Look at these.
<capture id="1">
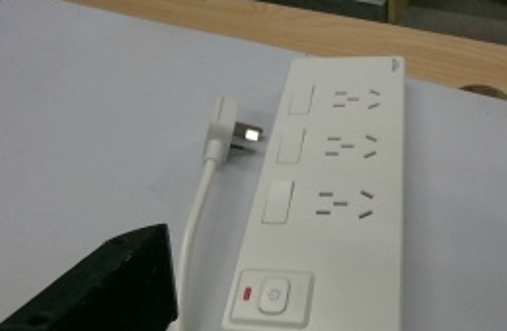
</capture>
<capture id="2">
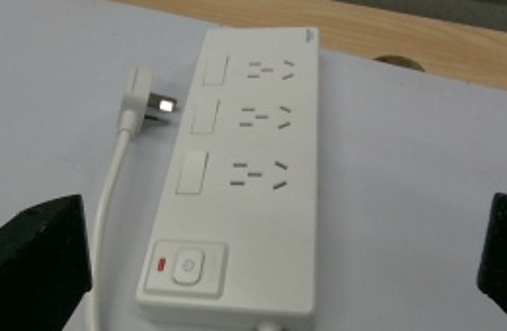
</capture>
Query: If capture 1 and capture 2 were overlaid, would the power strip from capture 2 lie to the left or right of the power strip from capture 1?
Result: Left.
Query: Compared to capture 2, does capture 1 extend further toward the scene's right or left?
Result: Left.
